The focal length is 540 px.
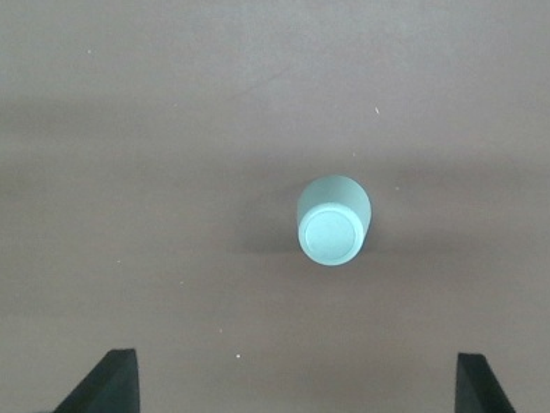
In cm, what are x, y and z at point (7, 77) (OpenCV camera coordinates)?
(-26.4, -12.9, 56.0)

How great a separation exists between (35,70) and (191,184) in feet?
0.623

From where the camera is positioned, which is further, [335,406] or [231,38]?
[335,406]

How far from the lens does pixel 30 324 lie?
2.037 feet

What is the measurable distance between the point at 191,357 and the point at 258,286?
110mm

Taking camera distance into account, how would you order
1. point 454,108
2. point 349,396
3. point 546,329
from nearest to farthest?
point 454,108 < point 546,329 < point 349,396

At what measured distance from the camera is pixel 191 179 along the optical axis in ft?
1.830

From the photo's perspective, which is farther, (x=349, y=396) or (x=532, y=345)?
(x=349, y=396)

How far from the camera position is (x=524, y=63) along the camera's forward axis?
48.5 cm

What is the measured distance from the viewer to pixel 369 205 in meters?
0.530

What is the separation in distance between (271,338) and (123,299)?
0.530 feet

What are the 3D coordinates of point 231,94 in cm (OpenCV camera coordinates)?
(-4.2, -11.0, 53.2)

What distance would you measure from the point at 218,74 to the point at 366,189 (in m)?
0.184

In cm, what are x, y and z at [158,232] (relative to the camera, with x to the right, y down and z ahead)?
(-11.8, 2.6, 57.6)

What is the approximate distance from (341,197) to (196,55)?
200 mm

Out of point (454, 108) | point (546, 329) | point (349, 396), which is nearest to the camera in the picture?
point (454, 108)

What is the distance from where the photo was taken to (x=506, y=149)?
19.93 inches

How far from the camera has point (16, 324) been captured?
2.045 feet

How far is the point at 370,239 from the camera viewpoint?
0.547 m

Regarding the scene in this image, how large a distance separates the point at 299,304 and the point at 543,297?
0.831 feet

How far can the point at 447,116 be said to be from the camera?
507 millimetres

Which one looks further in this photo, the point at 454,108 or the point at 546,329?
the point at 546,329

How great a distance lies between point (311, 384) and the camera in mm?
593
